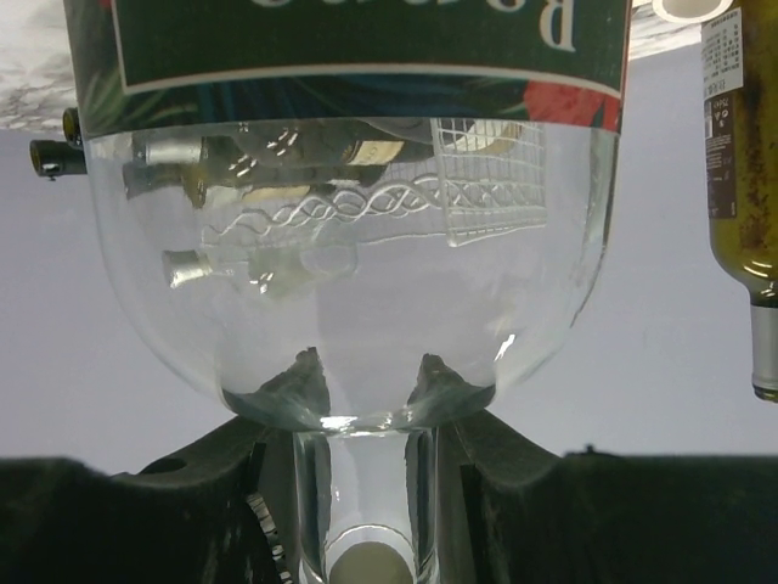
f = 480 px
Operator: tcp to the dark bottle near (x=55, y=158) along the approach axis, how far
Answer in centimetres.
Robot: approximately 25.3 centimetres
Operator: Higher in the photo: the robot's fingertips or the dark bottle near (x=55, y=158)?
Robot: the dark bottle near (x=55, y=158)
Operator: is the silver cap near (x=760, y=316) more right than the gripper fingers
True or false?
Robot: true
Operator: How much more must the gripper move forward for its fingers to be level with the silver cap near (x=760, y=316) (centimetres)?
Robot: approximately 11.5 centimetres
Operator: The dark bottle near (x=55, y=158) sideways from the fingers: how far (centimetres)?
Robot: left by 26.8 centimetres
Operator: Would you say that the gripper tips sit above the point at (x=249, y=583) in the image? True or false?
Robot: true
